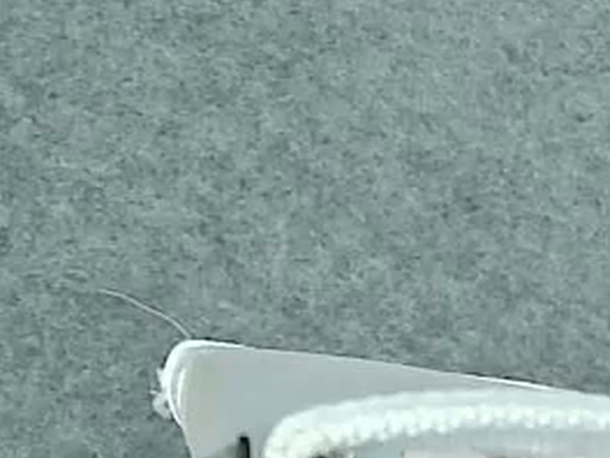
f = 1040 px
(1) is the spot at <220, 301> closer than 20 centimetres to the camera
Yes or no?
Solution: no
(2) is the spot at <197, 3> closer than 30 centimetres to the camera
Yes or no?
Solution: no
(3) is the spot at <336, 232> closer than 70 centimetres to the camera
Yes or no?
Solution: yes
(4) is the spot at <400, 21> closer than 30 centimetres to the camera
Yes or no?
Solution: no
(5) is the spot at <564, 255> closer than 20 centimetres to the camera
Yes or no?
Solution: no
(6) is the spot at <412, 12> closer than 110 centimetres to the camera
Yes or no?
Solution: yes
